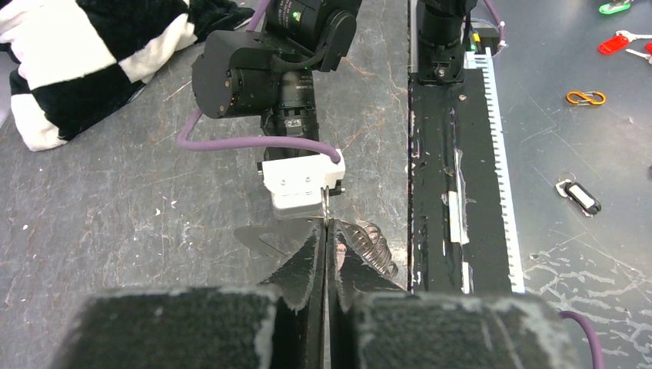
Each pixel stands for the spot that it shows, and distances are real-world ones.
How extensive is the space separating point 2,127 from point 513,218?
831 millimetres

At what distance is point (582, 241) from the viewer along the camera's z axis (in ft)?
1.29

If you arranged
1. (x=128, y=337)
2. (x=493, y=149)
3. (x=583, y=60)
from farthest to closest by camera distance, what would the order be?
(x=583, y=60), (x=493, y=149), (x=128, y=337)

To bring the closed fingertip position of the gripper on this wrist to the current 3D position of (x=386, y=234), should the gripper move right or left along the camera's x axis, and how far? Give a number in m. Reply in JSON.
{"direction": "right", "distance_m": 0.072}

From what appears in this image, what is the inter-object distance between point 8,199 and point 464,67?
74.3 centimetres

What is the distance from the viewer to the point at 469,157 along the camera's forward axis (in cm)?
45.7

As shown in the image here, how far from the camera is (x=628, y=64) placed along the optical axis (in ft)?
1.64

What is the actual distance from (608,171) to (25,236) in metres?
0.81

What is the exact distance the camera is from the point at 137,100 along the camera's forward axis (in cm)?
57.3

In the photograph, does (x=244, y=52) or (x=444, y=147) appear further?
(x=444, y=147)

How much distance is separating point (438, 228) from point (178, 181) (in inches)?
14.71

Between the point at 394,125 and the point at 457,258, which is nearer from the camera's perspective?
the point at 457,258

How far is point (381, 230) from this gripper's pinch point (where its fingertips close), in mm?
289

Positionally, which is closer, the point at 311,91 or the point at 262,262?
the point at 311,91

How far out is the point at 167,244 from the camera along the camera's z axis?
0.45 meters

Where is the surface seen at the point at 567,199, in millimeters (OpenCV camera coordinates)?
(299, 18, 417)

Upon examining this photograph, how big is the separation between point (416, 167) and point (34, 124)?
58.8cm

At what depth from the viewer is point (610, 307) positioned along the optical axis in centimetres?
36.0

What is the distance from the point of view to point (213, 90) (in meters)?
0.28

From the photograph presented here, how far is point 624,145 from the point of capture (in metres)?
0.44

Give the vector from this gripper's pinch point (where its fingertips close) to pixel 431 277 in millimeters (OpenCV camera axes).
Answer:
(122, 90, 246)

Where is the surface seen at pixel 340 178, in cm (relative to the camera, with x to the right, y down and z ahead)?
(0.7, -0.6, 27.6)

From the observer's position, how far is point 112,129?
549 millimetres

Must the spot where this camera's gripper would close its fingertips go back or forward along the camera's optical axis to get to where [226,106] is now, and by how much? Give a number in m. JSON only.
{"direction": "forward", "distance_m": 0.123}

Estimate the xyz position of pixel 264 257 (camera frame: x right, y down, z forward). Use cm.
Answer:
(-8.5, 9.2, 42.8)

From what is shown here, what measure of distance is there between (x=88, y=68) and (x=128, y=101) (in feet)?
0.31

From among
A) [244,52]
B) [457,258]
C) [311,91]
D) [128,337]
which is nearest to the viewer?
[128,337]
